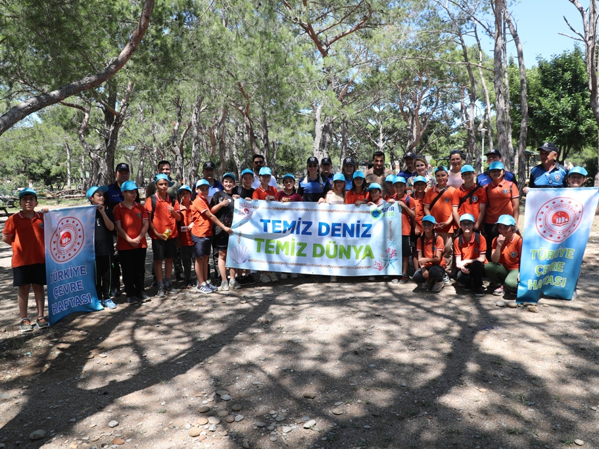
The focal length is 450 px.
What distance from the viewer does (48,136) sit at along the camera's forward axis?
3992 centimetres

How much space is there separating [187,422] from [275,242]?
383 centimetres

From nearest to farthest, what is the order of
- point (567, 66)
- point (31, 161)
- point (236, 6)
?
point (236, 6) → point (567, 66) → point (31, 161)

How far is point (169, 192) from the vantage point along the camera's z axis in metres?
6.84

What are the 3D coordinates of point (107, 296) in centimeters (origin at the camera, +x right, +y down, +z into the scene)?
(-265, 100, 626)

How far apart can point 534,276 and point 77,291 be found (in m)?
5.59

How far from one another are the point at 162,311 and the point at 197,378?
204cm

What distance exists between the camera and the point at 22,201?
509 cm

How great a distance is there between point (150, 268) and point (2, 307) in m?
2.77

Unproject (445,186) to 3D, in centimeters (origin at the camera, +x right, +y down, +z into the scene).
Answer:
(212, -55, 660)

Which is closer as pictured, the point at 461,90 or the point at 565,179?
the point at 565,179

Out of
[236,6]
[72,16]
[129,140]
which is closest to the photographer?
[72,16]

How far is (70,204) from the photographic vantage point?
28.4m

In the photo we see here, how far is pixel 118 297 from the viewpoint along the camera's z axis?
651cm

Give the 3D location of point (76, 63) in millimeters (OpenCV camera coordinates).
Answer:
(-4549, -3287, 9250)

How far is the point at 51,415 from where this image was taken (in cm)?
350

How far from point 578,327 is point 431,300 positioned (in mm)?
1658

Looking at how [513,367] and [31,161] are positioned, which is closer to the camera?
[513,367]

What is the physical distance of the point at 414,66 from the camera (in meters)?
21.7

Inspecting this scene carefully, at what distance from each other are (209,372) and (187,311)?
6.01 feet

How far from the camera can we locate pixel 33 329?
5.19 metres

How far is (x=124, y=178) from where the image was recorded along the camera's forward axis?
6655mm
